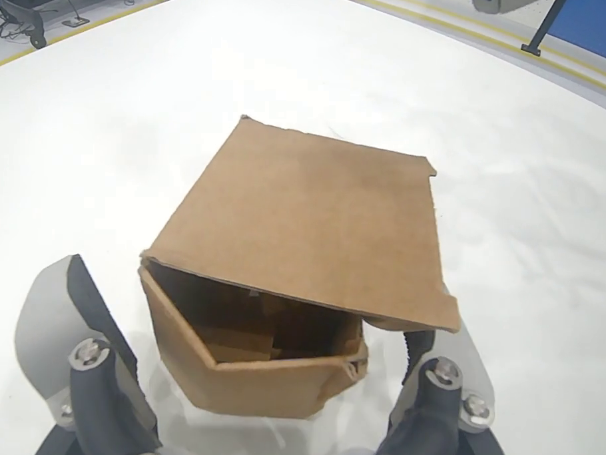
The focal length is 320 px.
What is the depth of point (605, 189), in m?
0.283
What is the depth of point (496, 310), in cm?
19.1
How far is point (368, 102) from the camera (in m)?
0.311
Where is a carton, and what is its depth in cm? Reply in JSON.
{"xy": [300, 238], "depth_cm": 9.2}
